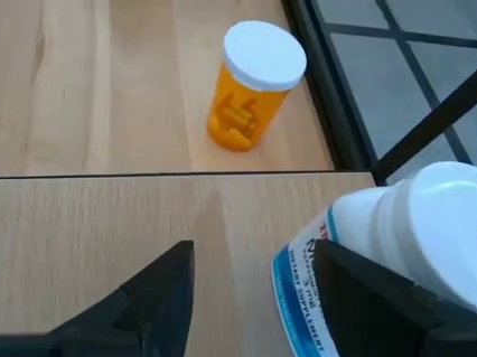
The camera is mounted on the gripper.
1. Does a band rising from the image's bottom edge touch the white bottle at 445,227 before it touches the orange bottle at 263,65?
A) no
B) yes
B
2. Compared with the white bottle at 445,227, does the orange bottle at 263,65 have more room between it and the photo's bottom edge?
A) no
B) yes
B
3. Switching sharp focus from the orange bottle at 263,65 to the white bottle at 445,227, should the focus distance move nearer or farther?
A) nearer
B) farther
A
4. If this scene were split into depth-ordered layers for compositing, would the layer for the white bottle at 445,227 sit above the layer for the orange bottle at 263,65?
A) no
B) yes
B
5. In a horizontally flipped copy of this image, which side of the orange bottle at 263,65 would the white bottle at 445,227 be on, right or left?
A) right
B) left
B
